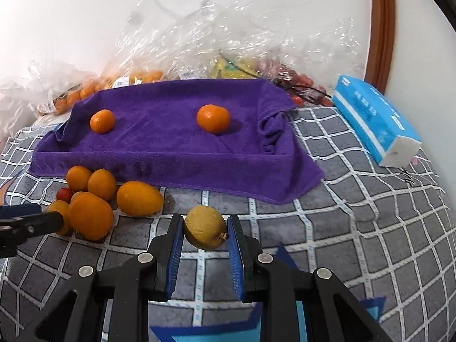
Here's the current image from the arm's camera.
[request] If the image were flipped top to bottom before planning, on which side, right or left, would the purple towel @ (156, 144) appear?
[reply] left
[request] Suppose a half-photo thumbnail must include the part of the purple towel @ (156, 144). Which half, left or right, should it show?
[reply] left
